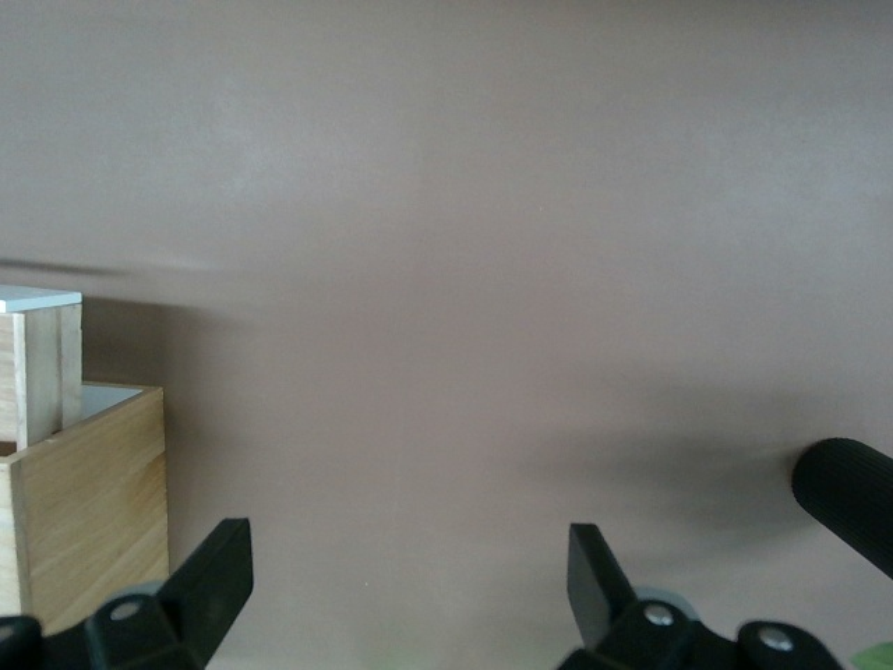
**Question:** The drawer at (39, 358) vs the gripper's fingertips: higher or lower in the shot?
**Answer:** higher

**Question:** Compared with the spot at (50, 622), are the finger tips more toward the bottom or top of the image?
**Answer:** top

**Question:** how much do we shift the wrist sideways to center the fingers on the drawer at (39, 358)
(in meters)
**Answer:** left: 0.311 meters

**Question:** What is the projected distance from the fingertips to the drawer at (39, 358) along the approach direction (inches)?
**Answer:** 10.5 inches

